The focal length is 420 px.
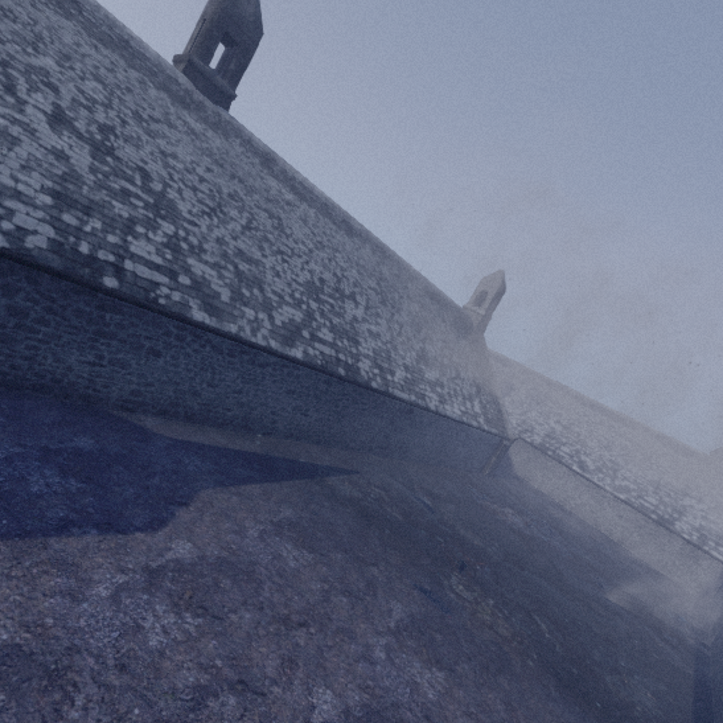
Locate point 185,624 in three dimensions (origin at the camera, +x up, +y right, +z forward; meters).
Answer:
(-3.75, -2.51, 6.05)

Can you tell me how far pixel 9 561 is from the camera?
5.55 m

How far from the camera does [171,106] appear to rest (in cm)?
1328

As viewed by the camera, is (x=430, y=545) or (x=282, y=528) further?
(x=430, y=545)

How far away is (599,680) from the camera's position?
10.8 meters

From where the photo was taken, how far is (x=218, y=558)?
25.1ft

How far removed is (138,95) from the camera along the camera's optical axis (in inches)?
481

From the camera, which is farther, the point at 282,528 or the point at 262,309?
the point at 262,309

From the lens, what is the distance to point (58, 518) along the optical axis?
260 inches

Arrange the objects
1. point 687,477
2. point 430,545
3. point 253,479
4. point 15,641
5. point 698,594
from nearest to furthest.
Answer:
point 15,641 < point 253,479 < point 430,545 < point 698,594 < point 687,477

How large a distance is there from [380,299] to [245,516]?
42.4ft

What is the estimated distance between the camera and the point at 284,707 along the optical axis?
5662mm

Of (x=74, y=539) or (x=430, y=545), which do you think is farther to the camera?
(x=430, y=545)

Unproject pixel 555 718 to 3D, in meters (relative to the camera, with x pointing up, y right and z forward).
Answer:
(-7.10, 3.87, 8.43)

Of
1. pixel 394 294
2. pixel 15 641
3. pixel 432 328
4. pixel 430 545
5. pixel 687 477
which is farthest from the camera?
pixel 687 477

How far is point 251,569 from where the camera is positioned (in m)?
7.84

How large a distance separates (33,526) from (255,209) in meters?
11.7

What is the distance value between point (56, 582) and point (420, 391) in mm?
15971

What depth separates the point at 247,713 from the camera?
17.5ft

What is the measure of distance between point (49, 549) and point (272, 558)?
12.5 ft

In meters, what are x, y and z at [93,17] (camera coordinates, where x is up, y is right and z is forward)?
(9.64, -7.53, 11.85)

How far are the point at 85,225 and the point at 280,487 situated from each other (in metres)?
7.77

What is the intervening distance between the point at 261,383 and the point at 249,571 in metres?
6.41
